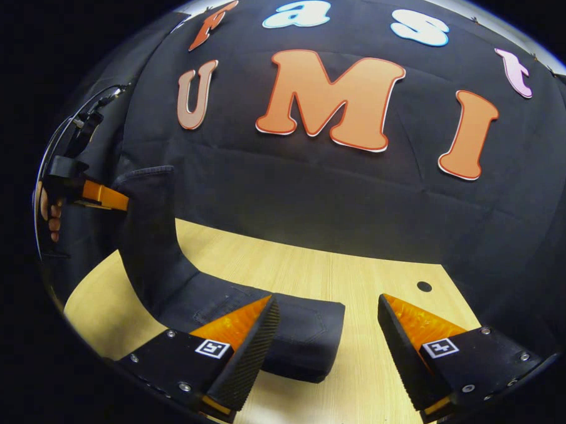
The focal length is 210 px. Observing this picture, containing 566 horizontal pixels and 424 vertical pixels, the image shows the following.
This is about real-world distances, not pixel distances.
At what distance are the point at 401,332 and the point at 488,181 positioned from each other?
0.674 m

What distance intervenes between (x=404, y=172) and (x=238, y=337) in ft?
1.823

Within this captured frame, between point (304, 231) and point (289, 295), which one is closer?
point (289, 295)

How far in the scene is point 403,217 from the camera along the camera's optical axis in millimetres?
531

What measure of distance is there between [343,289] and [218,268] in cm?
35.6

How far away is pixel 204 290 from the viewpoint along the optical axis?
41.5cm

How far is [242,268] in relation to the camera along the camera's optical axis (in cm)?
55.3

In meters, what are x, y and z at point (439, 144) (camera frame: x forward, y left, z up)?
(0.395, -0.408, 0.215)

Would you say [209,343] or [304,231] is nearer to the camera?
[209,343]

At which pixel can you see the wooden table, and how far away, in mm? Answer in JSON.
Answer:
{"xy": [331, 266], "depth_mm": 583}

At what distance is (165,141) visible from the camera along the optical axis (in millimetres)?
654

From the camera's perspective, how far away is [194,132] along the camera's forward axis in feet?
1.971

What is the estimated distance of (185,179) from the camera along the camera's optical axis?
701 millimetres

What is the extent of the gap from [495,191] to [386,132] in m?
0.459

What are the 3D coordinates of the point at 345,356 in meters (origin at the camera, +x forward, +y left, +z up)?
(0.291, -0.103, -0.332)

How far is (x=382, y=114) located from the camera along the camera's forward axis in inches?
16.03

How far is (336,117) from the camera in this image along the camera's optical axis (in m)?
0.447

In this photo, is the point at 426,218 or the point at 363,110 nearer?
the point at 363,110
